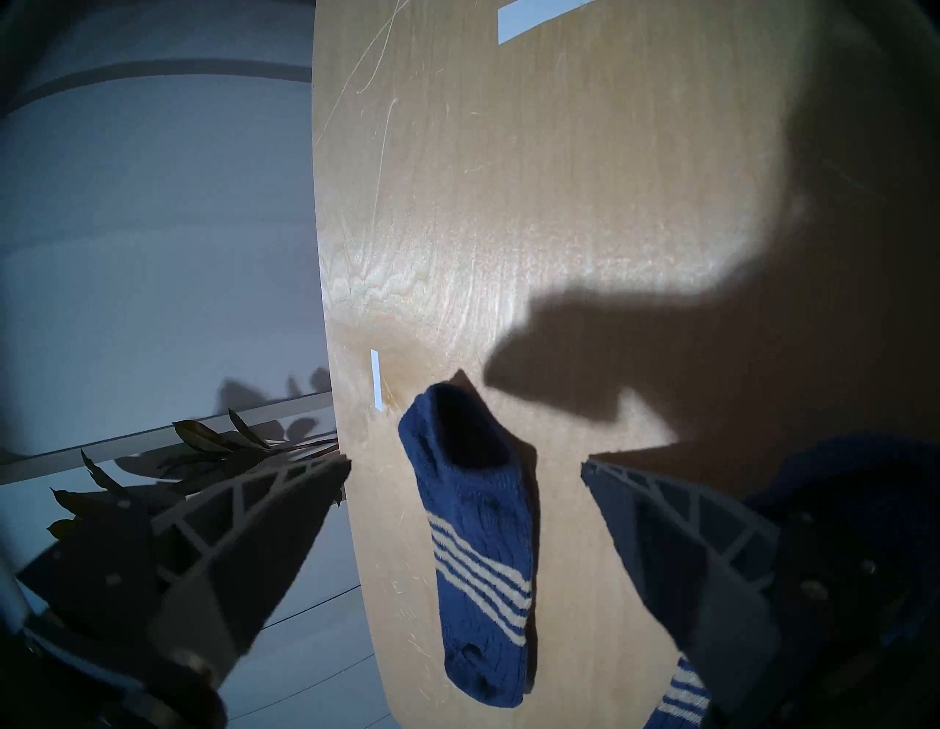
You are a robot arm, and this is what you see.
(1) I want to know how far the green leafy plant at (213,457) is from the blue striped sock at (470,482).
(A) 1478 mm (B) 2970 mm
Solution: (A) 1478 mm
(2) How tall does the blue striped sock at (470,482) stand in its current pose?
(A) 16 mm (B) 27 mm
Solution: (B) 27 mm
